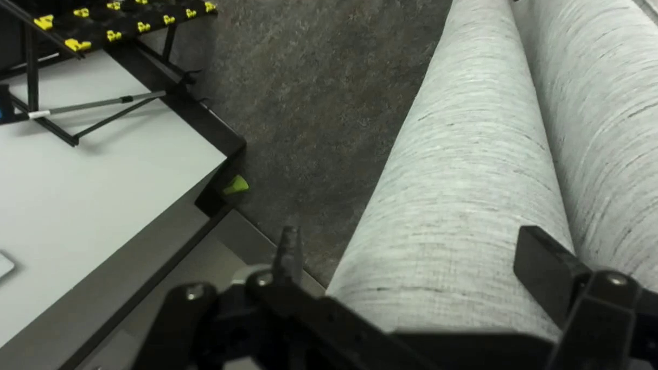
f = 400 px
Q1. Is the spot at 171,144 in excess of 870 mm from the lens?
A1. Yep

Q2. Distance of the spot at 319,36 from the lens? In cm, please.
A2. About 146.4 cm.

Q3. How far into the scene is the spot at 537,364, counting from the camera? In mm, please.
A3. Somewhere near 85 mm.

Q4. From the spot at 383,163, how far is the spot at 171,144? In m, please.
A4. That's roughly 0.856 m.

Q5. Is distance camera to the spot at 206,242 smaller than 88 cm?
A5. Nope

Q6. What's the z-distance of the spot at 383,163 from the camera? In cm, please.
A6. Somewhere near 162.0 cm.

